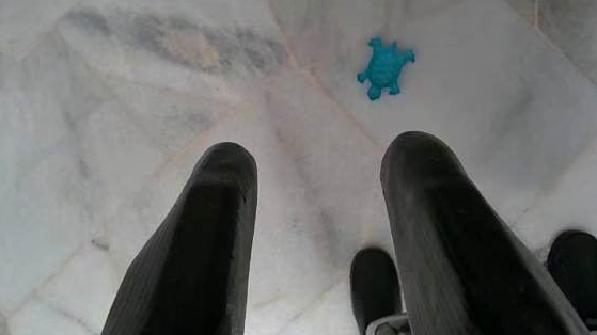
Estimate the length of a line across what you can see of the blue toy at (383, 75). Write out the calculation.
Real span ≈ 9.3 cm
Edge pixels: (375, 100), (395, 42)
Span in pixels = sqrt((395 - 375)^2 + (100 - 42)^2) = 61 px
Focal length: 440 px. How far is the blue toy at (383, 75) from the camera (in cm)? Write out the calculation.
Distance from the camera = focal length * real span / span in pixels = 440 * 9.3 / 61 = 67.1 cm
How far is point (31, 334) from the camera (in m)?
0.701
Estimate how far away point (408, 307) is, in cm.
8.4
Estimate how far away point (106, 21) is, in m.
0.742
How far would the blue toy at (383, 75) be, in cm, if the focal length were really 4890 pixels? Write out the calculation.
Distance from the camera = focal length * real span / span in pixels = 4890 * 9.3 / 61 = 745.5 cm
